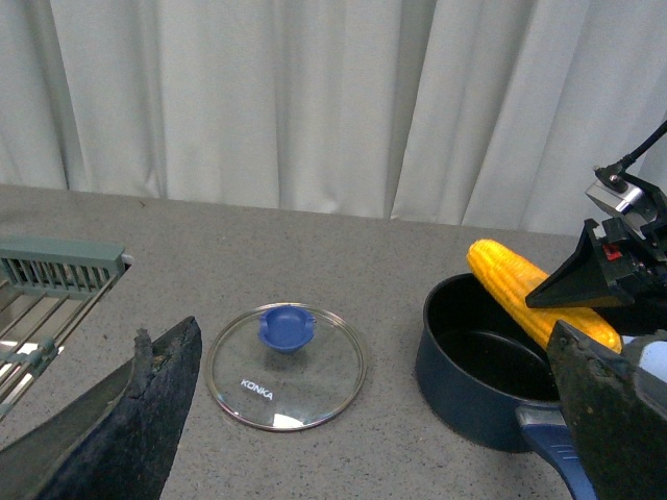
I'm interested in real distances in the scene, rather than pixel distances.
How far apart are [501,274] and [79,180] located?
0.751m

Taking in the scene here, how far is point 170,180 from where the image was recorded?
73.4 cm

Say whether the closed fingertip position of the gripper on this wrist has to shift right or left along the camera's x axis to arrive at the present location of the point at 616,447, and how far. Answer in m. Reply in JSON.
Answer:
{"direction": "right", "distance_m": 0.043}

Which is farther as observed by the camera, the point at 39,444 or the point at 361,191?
the point at 361,191

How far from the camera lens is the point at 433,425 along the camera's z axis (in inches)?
15.67

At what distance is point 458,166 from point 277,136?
11.74 inches

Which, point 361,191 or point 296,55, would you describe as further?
point 361,191

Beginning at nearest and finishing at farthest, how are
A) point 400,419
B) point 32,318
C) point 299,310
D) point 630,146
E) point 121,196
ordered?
1. point 400,419
2. point 299,310
3. point 32,318
4. point 630,146
5. point 121,196

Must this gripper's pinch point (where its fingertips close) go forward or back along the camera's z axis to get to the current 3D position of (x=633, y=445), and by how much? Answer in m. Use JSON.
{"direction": "back", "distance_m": 0.028}

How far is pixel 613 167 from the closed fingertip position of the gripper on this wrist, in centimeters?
27.1

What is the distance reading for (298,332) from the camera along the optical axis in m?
0.426

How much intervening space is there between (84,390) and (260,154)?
1.398 feet

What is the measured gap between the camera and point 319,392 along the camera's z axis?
1.381 ft

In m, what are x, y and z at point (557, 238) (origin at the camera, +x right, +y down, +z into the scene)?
(0.389, -0.032, 0.718)

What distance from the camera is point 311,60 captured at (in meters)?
0.603

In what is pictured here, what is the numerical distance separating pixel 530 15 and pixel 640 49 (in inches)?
6.56

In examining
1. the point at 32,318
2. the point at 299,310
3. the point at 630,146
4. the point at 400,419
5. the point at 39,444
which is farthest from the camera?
the point at 630,146

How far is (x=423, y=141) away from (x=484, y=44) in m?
0.153

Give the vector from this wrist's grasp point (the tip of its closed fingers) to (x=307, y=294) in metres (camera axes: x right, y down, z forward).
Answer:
(-0.043, 0.031, 0.449)

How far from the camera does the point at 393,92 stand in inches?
23.92

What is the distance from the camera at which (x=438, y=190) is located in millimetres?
699

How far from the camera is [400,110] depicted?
2.084ft

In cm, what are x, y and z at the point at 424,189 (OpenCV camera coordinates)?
(15.3, -11.2, 69.4)

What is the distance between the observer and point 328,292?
558mm

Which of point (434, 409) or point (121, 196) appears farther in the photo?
point (121, 196)

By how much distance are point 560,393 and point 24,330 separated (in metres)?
0.650

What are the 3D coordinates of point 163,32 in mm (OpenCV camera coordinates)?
(-247, -325, 599)
